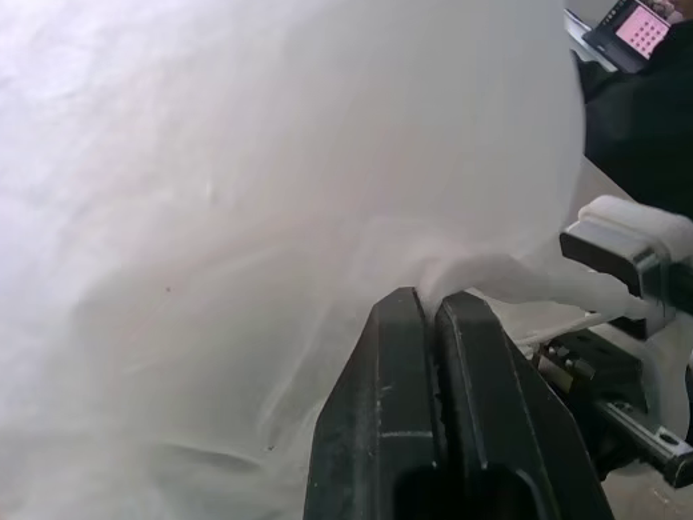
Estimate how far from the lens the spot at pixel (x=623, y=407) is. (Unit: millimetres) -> Approximately 155 millimetres.
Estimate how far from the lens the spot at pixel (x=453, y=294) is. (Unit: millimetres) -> Approximately 82 millimetres.
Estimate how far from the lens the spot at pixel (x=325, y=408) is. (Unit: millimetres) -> Approximately 65 millimetres.
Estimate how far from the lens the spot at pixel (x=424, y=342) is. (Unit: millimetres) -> Approximately 71 millimetres.
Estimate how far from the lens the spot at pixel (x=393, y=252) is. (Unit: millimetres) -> Approximately 92 millimetres.
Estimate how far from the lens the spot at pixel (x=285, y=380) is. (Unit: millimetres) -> Approximately 99 millimetres.
